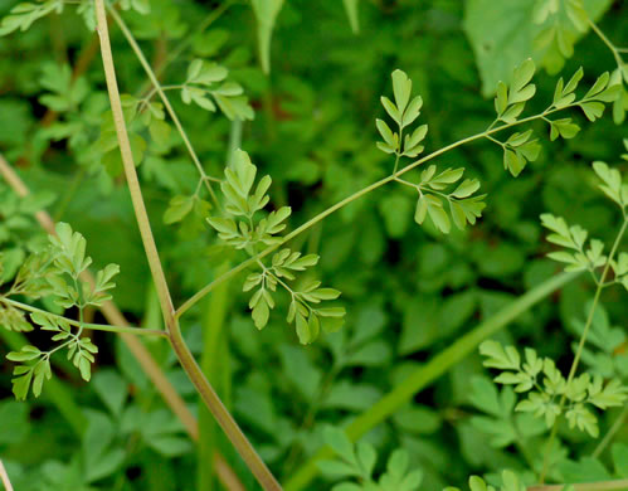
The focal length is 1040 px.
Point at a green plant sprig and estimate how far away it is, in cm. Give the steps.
Pixel: (368, 190)
Opposite edges: (175, 315), (583, 100)
Size in pixels = √((583 − 175)² + (315 − 100)²) = 461 px
Actual size ≈ 12.2 cm
Depth = focal length × actual size / size in pixels = 1040 × 12.2 / 461 = 27.5 cm
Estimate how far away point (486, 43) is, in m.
0.382
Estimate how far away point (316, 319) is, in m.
0.273
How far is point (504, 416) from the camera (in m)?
0.361
